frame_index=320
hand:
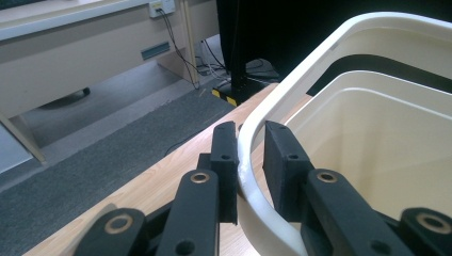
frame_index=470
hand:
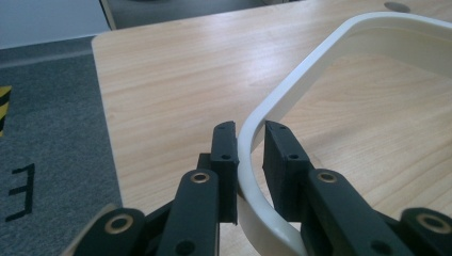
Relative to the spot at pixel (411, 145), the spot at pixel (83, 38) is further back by 100 cm.
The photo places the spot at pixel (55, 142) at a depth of 90 cm.
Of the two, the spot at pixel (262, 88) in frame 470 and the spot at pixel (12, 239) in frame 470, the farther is the spot at pixel (12, 239) in frame 470.
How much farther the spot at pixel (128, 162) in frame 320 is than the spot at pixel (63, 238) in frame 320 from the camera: 89 cm.
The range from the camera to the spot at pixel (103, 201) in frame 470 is 77 cm.
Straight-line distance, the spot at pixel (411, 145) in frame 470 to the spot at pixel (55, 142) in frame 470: 108 cm.
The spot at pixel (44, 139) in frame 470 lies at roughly 90 cm from the camera.
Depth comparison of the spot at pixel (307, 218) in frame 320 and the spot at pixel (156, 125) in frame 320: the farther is the spot at pixel (156, 125) in frame 320.
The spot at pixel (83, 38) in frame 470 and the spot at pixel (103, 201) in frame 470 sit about 93 cm from each other.
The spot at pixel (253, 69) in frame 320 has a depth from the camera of 193 cm.
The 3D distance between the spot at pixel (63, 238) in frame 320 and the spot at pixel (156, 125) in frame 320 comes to 114 cm.
